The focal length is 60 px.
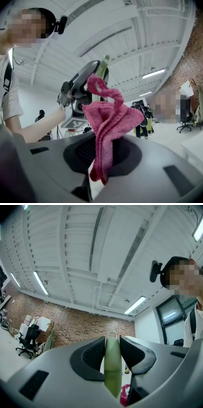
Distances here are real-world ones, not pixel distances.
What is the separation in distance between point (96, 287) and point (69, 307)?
1.92 meters

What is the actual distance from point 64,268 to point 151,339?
3.83 meters

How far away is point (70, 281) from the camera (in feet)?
6.92

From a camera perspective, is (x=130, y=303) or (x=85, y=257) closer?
(x=85, y=257)

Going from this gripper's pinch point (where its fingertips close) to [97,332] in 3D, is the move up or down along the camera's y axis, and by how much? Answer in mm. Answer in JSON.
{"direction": "down", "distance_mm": 1070}

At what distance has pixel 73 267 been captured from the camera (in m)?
1.61

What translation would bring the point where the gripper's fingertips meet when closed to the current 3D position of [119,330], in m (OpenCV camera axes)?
(0.810, 1.114, 2.542)

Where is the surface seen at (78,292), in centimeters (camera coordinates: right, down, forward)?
(-99.6, -59.0, 256.0)

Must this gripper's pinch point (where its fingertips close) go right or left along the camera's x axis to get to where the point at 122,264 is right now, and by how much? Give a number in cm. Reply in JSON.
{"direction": "right", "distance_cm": 38.4}

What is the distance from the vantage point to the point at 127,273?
1.32 meters

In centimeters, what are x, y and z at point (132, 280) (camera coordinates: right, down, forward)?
(93.4, -82.2, 163.3)

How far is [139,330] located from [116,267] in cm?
282.8

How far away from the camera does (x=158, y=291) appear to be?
5.427 feet

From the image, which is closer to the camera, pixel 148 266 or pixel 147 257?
pixel 147 257

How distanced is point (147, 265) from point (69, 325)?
11.205 ft

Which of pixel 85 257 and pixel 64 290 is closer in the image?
pixel 85 257

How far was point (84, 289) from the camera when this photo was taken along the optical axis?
7.686ft

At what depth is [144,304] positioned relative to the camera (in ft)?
7.71

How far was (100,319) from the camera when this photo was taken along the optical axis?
2.82 metres

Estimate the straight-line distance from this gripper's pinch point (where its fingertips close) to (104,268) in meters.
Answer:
1.42

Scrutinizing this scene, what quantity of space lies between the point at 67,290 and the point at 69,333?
1.73 meters

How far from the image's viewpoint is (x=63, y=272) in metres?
1.58

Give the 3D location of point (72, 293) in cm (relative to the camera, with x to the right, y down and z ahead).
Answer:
(-132.8, -57.1, 259.6)

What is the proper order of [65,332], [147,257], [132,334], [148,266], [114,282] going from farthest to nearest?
[132,334]
[65,332]
[114,282]
[148,266]
[147,257]

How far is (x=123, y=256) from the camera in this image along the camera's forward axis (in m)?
0.92

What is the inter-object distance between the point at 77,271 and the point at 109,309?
1.96 meters

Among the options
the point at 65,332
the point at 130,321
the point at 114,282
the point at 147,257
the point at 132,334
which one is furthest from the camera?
the point at 130,321
